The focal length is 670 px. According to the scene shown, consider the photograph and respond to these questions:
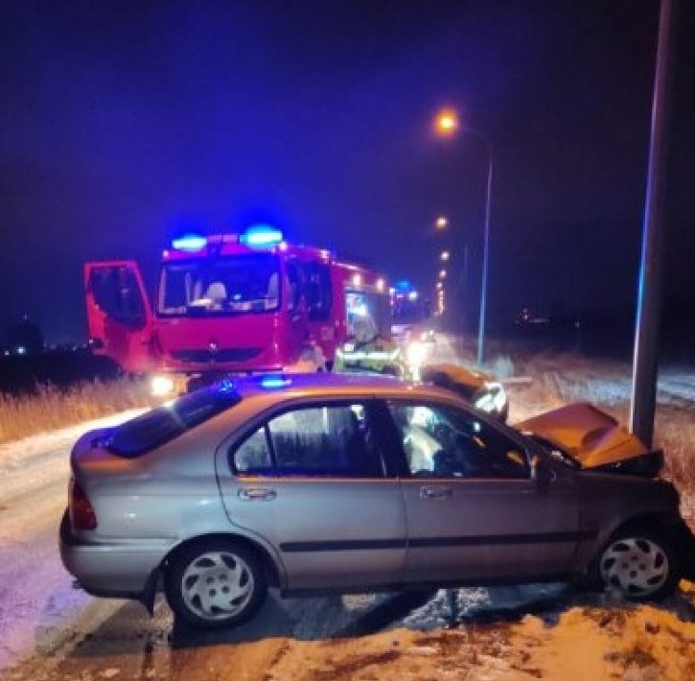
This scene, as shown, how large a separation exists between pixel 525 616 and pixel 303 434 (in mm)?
1822

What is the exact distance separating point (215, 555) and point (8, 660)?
1242mm

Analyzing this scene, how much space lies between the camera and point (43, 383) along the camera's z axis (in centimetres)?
3063

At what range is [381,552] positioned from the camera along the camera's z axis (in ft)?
13.4

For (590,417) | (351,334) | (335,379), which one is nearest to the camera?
(335,379)

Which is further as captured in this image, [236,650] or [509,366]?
[509,366]

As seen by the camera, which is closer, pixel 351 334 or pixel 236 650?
pixel 236 650

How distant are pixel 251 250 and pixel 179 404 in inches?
219

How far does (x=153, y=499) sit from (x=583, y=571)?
2.80 m

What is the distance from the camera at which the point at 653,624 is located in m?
4.01

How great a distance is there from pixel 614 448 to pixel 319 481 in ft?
7.51

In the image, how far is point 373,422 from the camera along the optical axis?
168 inches

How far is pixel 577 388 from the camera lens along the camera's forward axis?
60.5 feet

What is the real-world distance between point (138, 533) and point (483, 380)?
8000mm

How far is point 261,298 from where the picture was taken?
9680 mm

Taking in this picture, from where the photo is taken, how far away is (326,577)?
13.4 ft

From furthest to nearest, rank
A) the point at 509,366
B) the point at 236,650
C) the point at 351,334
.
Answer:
the point at 509,366, the point at 351,334, the point at 236,650

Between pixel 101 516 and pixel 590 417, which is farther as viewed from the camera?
pixel 590 417

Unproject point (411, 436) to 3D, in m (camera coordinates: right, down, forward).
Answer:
(0.46, 0.69, 4.80)

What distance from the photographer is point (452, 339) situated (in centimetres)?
5143

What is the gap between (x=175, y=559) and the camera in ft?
13.2

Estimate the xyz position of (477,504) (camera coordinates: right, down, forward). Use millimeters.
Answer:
(815, 1023, 4185)

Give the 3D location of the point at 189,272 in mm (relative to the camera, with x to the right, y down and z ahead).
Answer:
(-2386, -1018, 10124)
